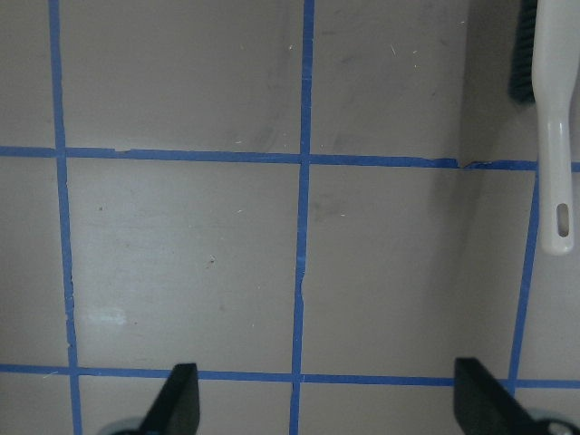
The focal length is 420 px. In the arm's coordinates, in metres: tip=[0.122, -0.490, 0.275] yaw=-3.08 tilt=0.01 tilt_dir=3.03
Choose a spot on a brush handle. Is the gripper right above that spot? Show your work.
Brush handle: pixel (556, 36)
Spot straight below the gripper: (304, 246)
Gap right in the image ≈ 0.213 m
Gap up in the image ≈ 0.182 m
Image right, in the arm's axes = (cos(yaw), sin(yaw)) = (cos(-3.08), sin(-3.08)) = (-0.998, -0.062)
Image up, in the arm's axes = (-sin(yaw), cos(yaw)) = (0.062, -0.998)
Move = gap right × image right + gap up × image up = 0.213 × (-0.998, -0.062) + 0.182 × (0.062, -0.998) = (-0.201, -0.195) m
Goal = tip + move = (0.122, -0.490) + (-0.201, -0.195) = (-0.079, -0.685) m
Length of the move = √((-0.201)² + (-0.195)²) = 0.280 m
Lined up (within 0.02 m)? 0.280 ≥ 0.02, so no
